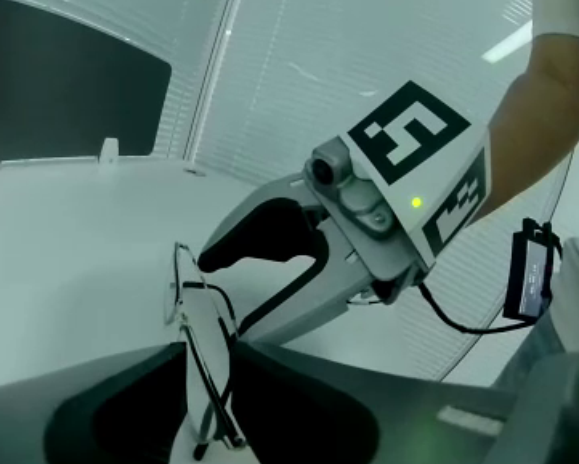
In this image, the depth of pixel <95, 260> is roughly 16.4 centimeters.
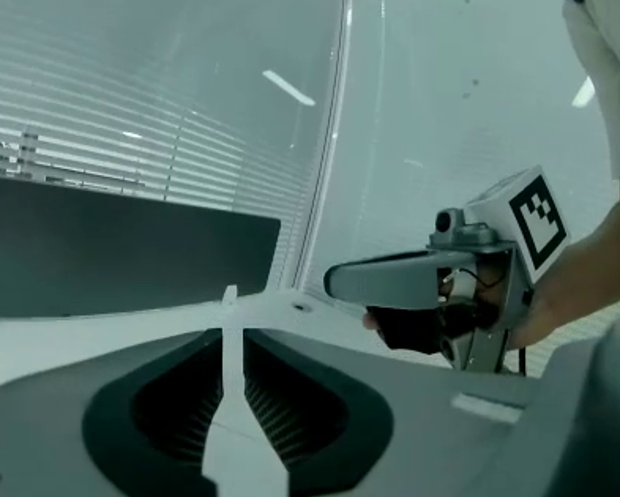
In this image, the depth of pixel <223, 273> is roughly 58.3 centimeters.
